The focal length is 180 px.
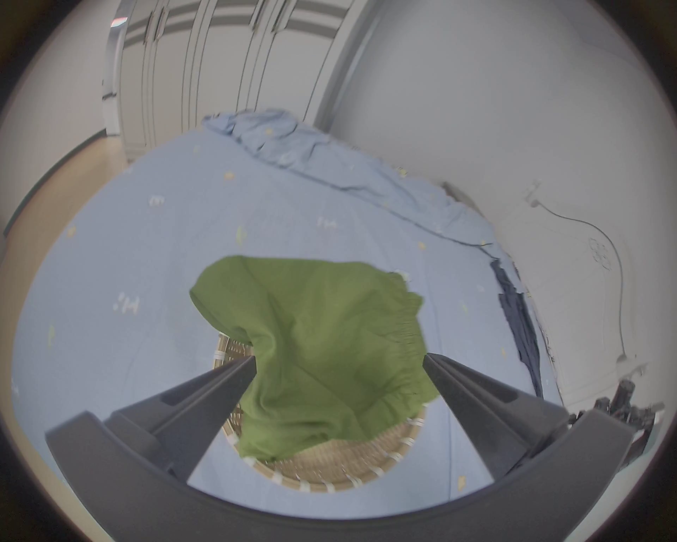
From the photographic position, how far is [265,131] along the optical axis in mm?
529

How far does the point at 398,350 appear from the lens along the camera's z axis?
0.226 m

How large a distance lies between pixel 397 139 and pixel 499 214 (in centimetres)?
105.2

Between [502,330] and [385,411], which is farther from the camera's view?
[502,330]

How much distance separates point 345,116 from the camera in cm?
115.4

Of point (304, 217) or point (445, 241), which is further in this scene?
point (445, 241)

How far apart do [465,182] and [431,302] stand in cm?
172.2

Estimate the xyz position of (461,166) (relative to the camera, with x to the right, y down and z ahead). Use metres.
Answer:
(1.131, -0.958, 1.337)

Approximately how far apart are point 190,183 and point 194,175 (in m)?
0.041

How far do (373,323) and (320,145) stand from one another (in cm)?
68.6

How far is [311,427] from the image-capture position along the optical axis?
12.4 centimetres

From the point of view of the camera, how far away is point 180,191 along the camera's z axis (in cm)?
32.5

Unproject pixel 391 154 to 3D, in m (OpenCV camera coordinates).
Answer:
(0.460, -1.001, 1.369)

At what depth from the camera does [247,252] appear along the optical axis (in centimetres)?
31.3

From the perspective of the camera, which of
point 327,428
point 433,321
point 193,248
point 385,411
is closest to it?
point 327,428

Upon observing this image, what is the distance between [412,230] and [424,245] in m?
0.069

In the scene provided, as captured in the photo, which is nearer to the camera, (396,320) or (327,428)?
(327,428)

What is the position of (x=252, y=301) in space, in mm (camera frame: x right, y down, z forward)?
(-75, 27, 150)

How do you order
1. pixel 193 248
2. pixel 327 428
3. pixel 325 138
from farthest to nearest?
1. pixel 325 138
2. pixel 193 248
3. pixel 327 428

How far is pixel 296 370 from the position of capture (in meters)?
0.168

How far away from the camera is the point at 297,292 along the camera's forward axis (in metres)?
0.201

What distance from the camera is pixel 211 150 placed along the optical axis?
1.492ft

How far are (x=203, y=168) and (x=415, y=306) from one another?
24.19 inches
